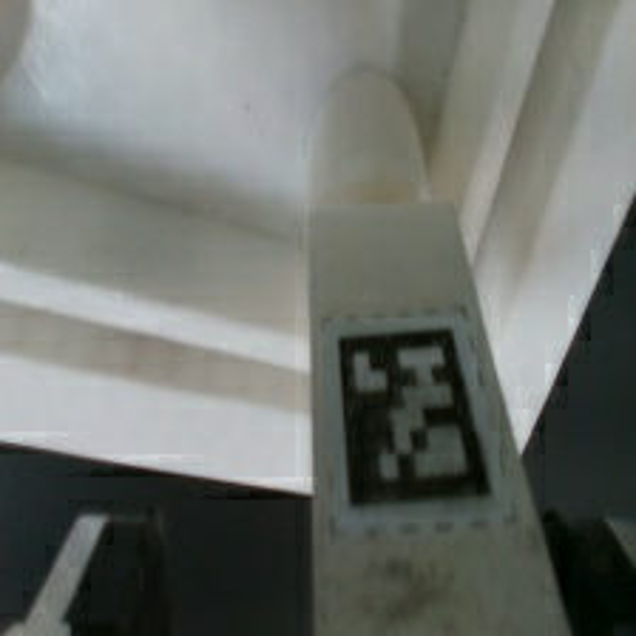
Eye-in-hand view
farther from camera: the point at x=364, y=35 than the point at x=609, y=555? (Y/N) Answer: Y
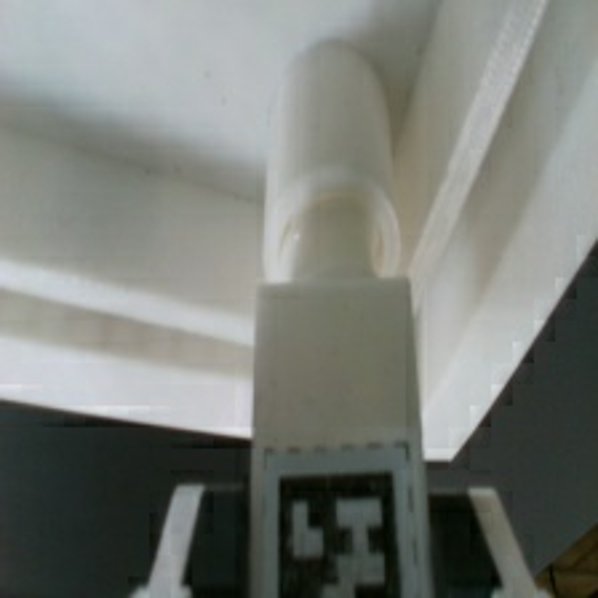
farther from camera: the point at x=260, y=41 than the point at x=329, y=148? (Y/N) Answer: Y
